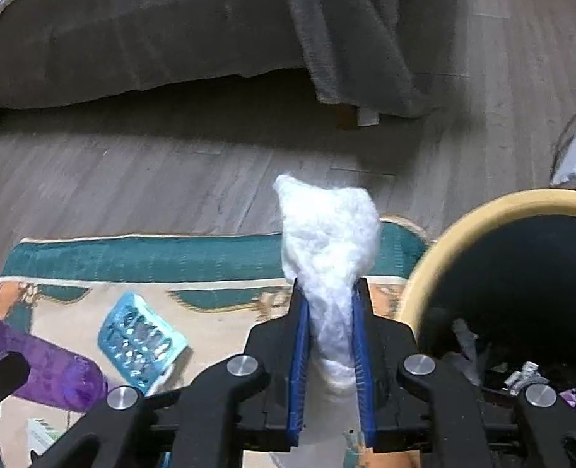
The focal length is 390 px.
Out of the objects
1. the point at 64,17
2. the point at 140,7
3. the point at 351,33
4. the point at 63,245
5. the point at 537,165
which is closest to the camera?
the point at 63,245

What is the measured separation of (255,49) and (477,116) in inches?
17.24

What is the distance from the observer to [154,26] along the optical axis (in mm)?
651

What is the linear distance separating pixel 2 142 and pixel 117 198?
0.893 metres

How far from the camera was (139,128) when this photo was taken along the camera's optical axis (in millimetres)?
916

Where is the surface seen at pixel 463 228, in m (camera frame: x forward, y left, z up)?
(0.267, -0.129, 0.003)

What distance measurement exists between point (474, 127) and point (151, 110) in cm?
78.4

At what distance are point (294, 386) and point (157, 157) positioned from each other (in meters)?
0.837

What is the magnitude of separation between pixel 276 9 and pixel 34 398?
0.586 meters

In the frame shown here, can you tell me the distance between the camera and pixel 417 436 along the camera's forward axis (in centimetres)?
6.4

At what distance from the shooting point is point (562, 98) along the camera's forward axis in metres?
0.624

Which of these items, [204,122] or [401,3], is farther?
[401,3]

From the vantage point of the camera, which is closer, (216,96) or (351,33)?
(351,33)

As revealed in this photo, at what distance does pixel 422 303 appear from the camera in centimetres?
24.9

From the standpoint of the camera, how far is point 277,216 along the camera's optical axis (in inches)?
26.01

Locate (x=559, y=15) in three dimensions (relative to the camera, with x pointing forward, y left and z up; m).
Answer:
(0.772, -0.767, 0.615)

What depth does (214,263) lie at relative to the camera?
340 mm

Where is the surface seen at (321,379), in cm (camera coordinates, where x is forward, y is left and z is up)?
(10.6, -0.9, -4.2)

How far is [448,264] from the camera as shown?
26.2 centimetres

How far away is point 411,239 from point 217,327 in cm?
18.0

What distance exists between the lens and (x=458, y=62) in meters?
0.753

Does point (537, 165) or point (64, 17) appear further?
point (64, 17)

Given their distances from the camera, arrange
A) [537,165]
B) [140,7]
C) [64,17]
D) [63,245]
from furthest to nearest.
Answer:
[64,17]
[140,7]
[537,165]
[63,245]
